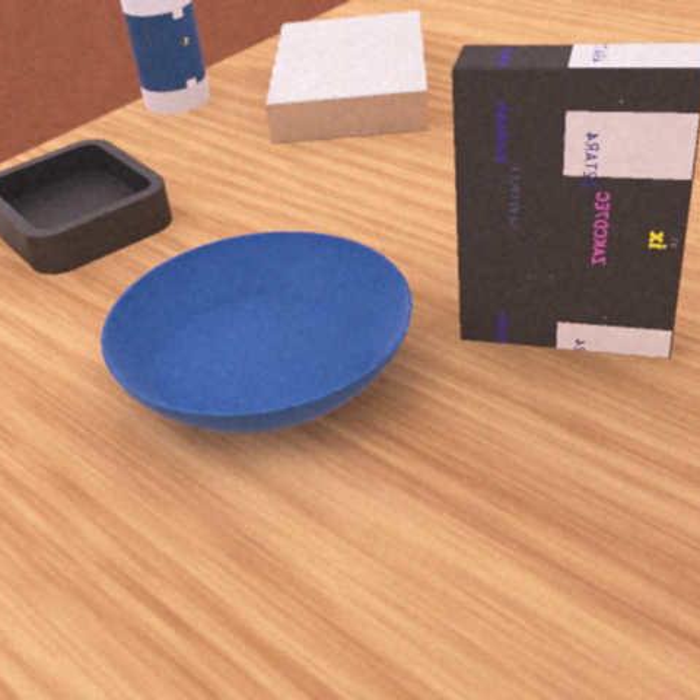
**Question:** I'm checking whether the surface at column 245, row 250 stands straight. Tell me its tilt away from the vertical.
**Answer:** 25 deg

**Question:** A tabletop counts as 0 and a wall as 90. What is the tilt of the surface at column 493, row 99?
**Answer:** 90 deg

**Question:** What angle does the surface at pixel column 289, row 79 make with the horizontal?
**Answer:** 0 deg

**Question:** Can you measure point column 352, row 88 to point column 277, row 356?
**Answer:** 8.9 in

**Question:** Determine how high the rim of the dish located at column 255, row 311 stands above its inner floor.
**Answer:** 0.9 in

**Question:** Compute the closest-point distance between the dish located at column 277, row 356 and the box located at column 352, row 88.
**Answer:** 5.8 in

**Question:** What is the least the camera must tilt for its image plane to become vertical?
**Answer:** 37 deg

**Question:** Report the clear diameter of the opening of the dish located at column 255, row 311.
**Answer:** 4.9 in

